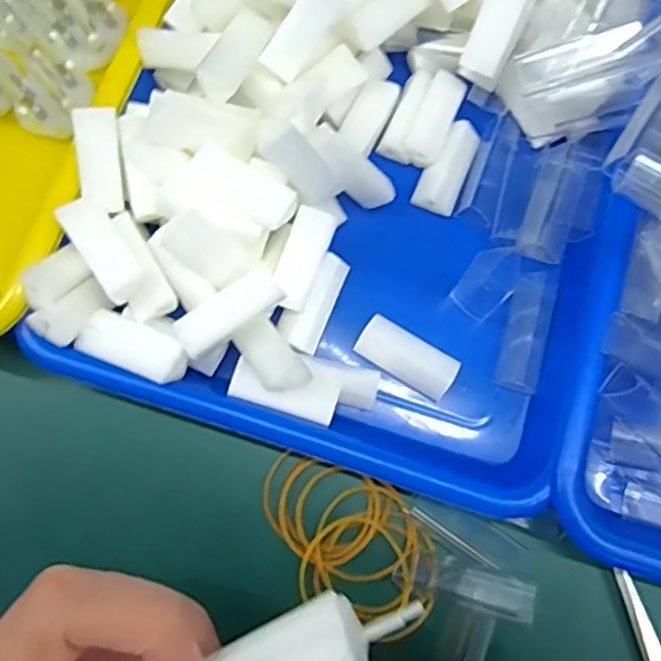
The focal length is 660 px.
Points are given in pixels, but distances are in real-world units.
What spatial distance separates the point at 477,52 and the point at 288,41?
3.50 inches

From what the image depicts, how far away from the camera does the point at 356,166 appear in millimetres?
295

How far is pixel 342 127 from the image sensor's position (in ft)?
1.036

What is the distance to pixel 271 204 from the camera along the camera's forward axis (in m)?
0.264

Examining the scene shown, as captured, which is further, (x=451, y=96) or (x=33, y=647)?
(x=451, y=96)

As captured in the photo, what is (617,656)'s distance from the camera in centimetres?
27.5

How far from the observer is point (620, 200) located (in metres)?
0.289

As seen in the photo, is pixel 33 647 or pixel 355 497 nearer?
pixel 33 647

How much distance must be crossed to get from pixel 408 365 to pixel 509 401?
0.049m

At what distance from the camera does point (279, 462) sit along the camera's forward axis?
302 millimetres

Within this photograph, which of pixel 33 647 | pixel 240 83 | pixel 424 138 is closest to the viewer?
pixel 33 647

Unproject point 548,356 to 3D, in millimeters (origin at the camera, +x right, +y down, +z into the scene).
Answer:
(101, 11, 299)

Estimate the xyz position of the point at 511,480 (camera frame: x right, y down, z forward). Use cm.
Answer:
(7.7, 6.3, 28.0)

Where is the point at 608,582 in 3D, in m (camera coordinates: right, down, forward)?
(0.120, 0.107, 0.285)

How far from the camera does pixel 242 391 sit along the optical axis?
28.4 centimetres

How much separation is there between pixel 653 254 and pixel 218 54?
0.685ft

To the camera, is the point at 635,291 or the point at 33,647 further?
the point at 635,291

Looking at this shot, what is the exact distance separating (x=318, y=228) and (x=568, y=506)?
0.155 metres

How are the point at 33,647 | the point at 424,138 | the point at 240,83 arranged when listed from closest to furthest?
the point at 33,647
the point at 240,83
the point at 424,138

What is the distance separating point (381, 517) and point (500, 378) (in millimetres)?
82

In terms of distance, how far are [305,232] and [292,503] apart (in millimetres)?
120

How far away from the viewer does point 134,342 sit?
29.4cm

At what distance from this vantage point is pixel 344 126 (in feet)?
1.036
